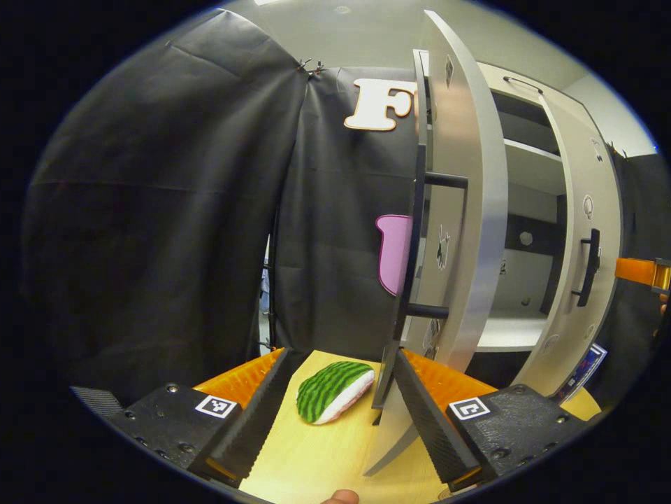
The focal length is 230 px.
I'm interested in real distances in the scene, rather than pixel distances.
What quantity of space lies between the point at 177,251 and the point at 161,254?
0.036m

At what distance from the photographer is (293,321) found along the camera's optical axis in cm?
69.9

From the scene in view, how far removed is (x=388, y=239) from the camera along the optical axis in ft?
2.135

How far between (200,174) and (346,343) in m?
0.719

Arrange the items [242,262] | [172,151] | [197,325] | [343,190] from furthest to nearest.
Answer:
1. [343,190]
2. [242,262]
3. [197,325]
4. [172,151]

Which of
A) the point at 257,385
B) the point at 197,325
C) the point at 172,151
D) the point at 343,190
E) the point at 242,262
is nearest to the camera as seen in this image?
the point at 257,385

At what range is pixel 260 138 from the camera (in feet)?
1.613

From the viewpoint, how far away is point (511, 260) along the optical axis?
1.640 feet

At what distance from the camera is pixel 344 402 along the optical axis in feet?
1.387

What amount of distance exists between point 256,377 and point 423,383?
0.088m

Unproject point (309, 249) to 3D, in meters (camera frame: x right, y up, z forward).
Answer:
(-0.079, 0.009, 0.689)

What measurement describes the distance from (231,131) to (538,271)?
935 millimetres

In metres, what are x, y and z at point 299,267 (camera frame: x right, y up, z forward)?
(-0.110, -0.052, 0.674)

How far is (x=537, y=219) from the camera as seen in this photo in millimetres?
461

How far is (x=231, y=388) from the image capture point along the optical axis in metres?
0.082

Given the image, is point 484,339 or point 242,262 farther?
point 242,262

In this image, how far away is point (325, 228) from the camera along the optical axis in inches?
27.12

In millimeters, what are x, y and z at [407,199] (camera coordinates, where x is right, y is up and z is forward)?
(212, 178, 618)

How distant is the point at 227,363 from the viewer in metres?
0.505

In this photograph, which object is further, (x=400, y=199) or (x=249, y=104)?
(x=400, y=199)

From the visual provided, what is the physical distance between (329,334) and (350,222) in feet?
1.455

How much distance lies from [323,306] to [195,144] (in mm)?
653
